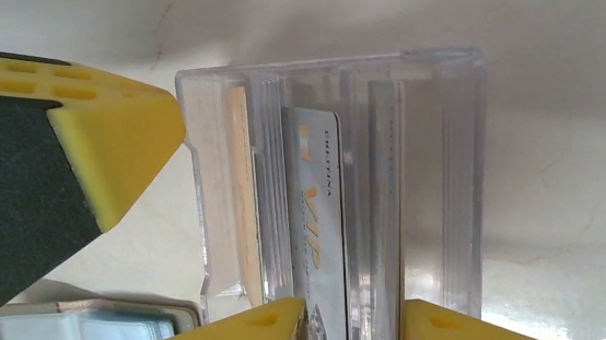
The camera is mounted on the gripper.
Seen from the wrist camera, the pale whitish credit card near column 312, row 131 sits off the gripper axis vertically, at 1.0 in up.
For the fingers to line up with the pale whitish credit card near column 312, row 131, the hand should shift 0.5 in left.
Measured along the approach axis, the fingertips are short of the pale whitish credit card near column 312, row 131 by 1.9 in.
